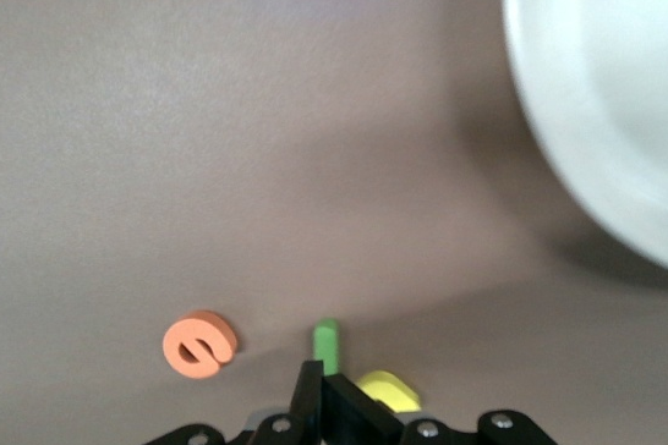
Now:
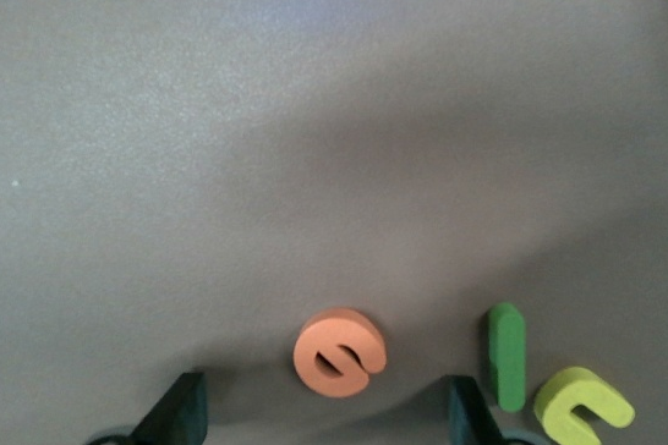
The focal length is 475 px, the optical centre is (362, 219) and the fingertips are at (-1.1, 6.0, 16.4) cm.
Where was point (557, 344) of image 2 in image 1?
[367, 351]
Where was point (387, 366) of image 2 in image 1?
[233, 357]
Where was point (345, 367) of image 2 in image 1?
[201, 356]
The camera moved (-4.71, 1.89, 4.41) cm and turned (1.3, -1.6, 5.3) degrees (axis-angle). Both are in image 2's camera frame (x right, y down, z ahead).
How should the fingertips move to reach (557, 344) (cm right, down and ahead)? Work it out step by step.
Same point in image 1: (367, 351)
Lens distortion: small
With the camera's turn undone = (367, 351) rotated by (-1.3, 1.6, -5.3) degrees = (393, 361)
Parallax in x = 393 - 557 = -164 px
Pixels from centre = 393 - 362 = 31 px
Depth = (focal length · move right - pixels from centre · move ahead) / parallax = (475 · (-4.71) - 31 · 4.41) / (-164) = (-2237.25 - 136.71) / (-164) = -2373.96 / (-164) = 14.5 cm
Right of the camera = (x - centre x) · depth / focal length = (557 - 362) · 14.5 / 475 = 6.0 cm
Down from the camera = (y - centre y) · depth / focal length = (344 - 219) · 14.5 / 475 = 3.8 cm
Offset = (right, down, depth) - fingertips = (6.0, 3.8, 14.5) - (-1.1, 6.0, 16.4) = (7.1, -2.2, -1.9) cm
Between the fingers? no
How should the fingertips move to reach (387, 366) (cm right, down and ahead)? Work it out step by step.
Same point in image 1: (233, 357)
Lens distortion: small
With the camera's turn undone = (233, 357) rotated by (-1.3, 1.6, -5.3) degrees = (260, 379)
Parallax in x = 260 - 387 = -127 px
Pixels from centre = 260 - 362 = -102 px
Depth = (focal length · move right - pixels from centre · move ahead) / parallax = (475 · (-4.71) - (-102) · 4.41) / (-127) = (-2237.25 - (-449.82)) / (-127) = -1787.43 / (-127) = 14.1 cm
Right of the camera = (x - centre x) · depth / focal length = (387 - 362) · 14.1 / 475 = 0.7 cm
Down from the camera = (y - centre y) · depth / focal length = (366 - 219) · 14.1 / 475 = 4.4 cm
Offset = (right, down, depth) - fingertips = (0.7, 4.4, 14.1) - (-1.1, 6.0, 16.4) = (1.8, -1.6, -2.3) cm
Between the fingers? no
